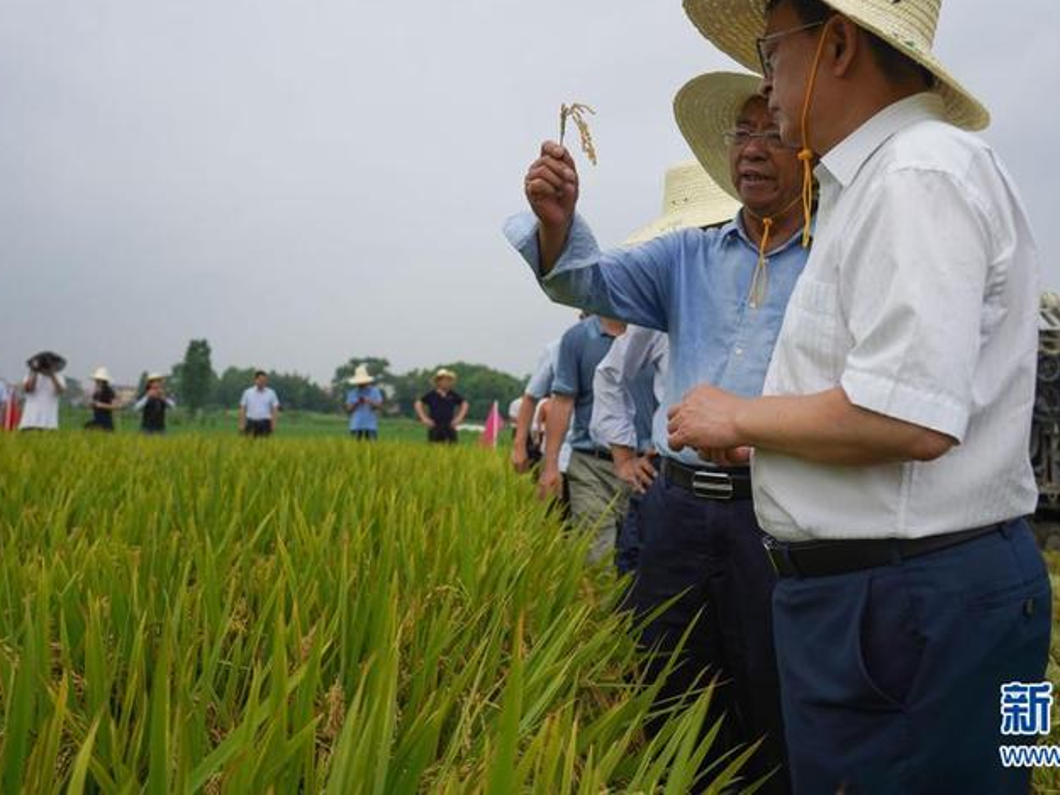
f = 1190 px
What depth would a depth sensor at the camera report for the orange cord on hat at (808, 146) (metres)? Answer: 1.49 m from the camera.
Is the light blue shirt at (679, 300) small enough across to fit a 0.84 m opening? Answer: yes
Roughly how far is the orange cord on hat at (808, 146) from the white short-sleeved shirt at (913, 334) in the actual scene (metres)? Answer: I get 0.34 m.
